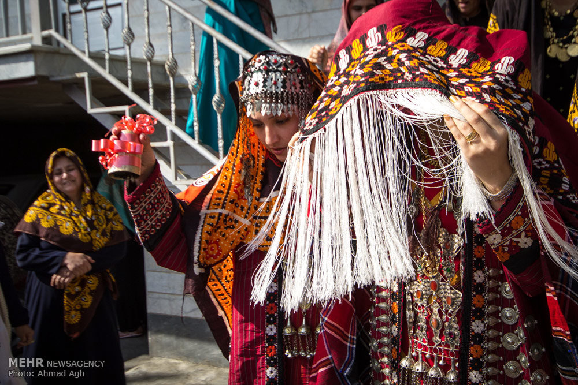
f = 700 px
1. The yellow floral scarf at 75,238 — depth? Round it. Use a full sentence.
Measured from the camera, the yellow floral scarf at 75,238 is 3.4 metres away.
